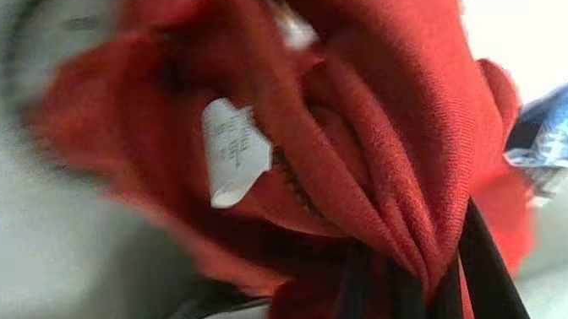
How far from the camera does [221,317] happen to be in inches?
19.37

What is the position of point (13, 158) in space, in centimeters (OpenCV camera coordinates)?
(-30.2, 0.1, 67.4)

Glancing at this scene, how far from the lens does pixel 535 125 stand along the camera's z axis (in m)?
0.32

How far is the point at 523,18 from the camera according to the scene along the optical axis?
0.34 m

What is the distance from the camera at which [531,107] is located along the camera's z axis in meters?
0.33

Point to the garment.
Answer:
(350, 101)

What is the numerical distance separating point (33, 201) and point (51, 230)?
0.04 m

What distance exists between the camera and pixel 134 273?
729mm

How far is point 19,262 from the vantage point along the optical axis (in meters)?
0.70

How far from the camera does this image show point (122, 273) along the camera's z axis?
2.382ft

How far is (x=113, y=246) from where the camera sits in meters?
0.72

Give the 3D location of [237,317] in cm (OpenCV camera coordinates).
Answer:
(-4.2, 14.2, 49.3)
